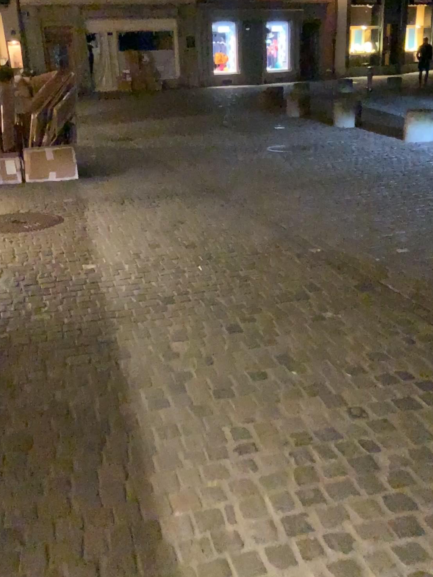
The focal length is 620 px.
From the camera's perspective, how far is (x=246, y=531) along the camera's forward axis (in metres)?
1.86

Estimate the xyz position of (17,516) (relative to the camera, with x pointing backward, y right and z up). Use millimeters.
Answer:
(-1944, -623, -716)

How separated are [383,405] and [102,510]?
1.21m

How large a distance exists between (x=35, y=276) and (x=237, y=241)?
1.52m

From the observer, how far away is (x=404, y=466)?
213cm

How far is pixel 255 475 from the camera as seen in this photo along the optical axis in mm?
2111

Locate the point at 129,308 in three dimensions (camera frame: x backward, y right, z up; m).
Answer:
(-3.56, -0.50, -0.12)

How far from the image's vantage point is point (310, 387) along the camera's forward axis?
2675 mm

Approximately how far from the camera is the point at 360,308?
3.50m

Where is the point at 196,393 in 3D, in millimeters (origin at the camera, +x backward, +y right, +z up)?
(-2663, -86, -453)

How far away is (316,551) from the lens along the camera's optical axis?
5.81 ft

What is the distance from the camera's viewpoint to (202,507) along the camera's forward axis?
6.44 ft

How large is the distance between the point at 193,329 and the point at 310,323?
2.06ft

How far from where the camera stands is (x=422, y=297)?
3.63m

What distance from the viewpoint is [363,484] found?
6.70 ft

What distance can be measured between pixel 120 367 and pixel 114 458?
72cm

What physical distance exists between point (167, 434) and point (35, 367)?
2.87 ft
